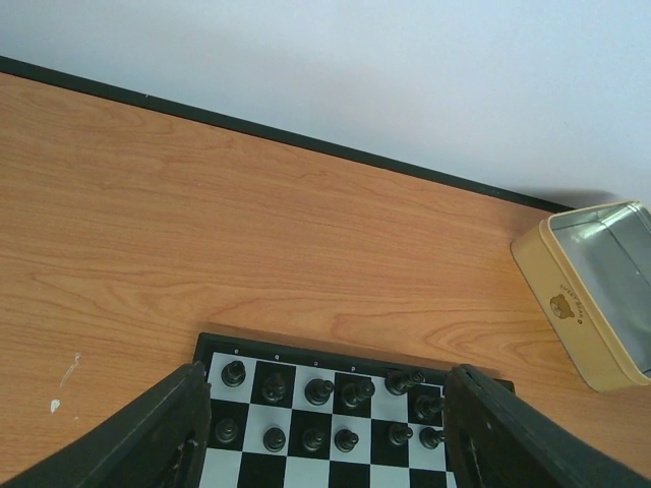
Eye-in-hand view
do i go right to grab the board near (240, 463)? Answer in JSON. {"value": false}
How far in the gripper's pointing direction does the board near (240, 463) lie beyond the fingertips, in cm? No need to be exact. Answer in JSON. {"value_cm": 11}
